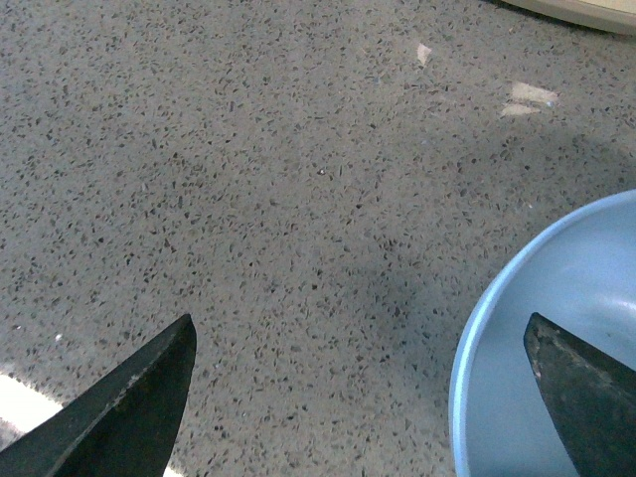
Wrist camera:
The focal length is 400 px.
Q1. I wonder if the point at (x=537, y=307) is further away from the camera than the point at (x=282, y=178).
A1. no

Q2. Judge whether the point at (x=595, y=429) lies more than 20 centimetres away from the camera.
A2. no

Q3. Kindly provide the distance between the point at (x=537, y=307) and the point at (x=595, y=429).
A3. About 7.4 centimetres apart.

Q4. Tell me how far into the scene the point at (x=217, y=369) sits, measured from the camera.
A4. Estimated at 15.8 centimetres.

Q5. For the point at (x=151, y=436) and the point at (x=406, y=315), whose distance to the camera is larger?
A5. The point at (x=406, y=315) is the more distant one.

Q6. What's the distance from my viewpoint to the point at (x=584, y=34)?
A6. Roughly 18.5 centimetres.

